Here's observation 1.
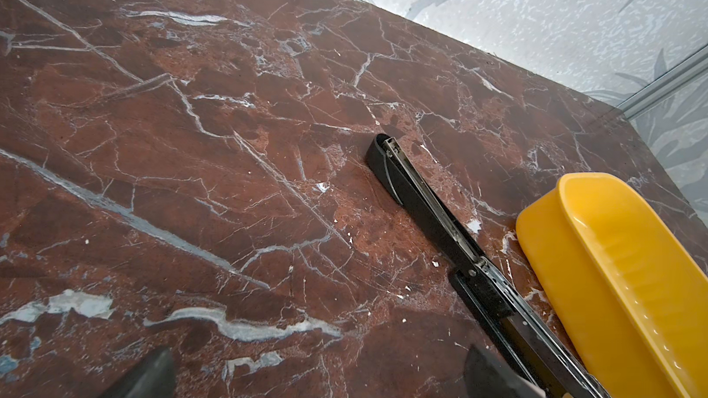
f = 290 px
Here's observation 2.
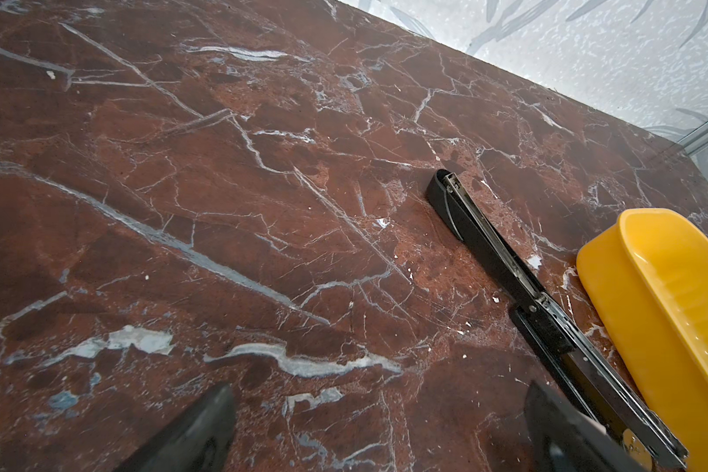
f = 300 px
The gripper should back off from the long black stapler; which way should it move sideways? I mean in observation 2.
left
